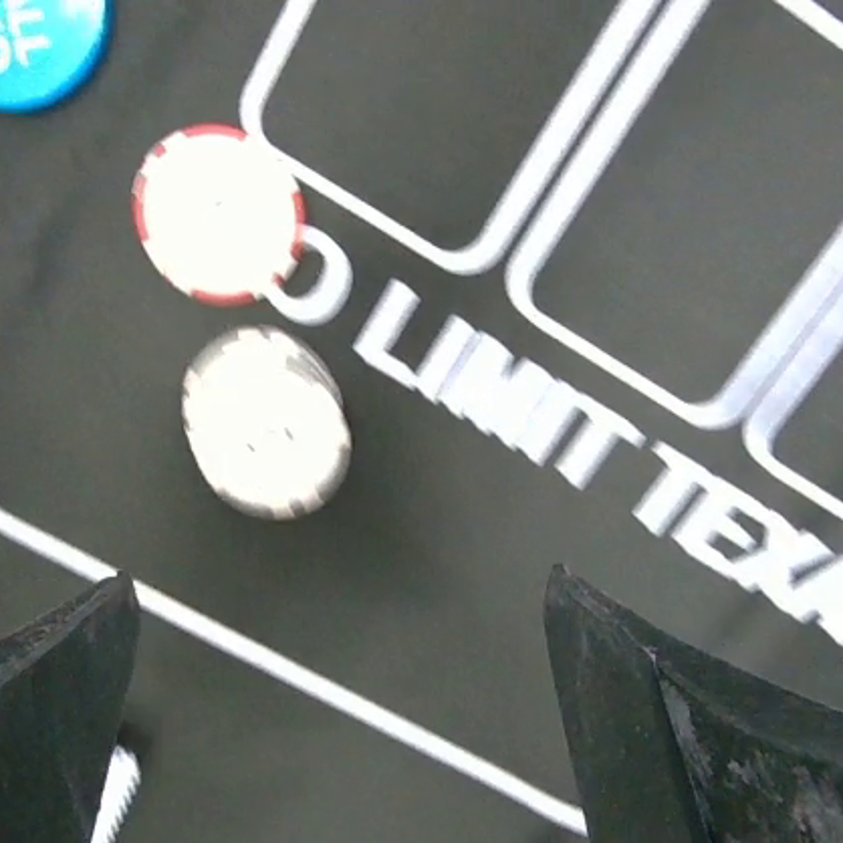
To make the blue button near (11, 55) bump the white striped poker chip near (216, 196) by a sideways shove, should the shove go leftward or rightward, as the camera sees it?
rightward

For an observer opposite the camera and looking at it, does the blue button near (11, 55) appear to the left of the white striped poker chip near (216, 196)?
no

